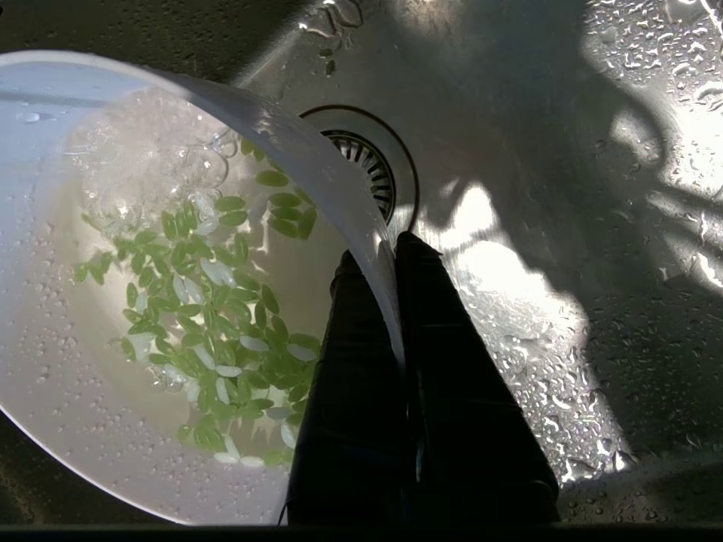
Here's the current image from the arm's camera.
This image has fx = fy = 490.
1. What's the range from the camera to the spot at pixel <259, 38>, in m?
0.289 m
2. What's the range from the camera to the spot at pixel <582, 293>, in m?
0.289 m
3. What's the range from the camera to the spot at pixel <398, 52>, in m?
0.277 m
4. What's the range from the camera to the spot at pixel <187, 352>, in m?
0.174 m
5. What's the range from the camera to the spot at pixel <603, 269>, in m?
0.281 m
